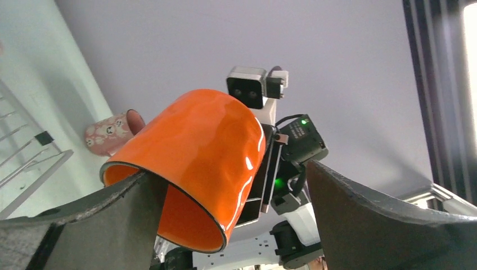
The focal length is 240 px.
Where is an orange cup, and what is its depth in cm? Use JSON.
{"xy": [199, 145], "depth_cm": 13.0}
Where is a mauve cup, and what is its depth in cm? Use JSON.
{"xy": [108, 134], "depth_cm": 55.8}
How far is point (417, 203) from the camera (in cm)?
88.6
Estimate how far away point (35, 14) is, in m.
0.558
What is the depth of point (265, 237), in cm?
55.7
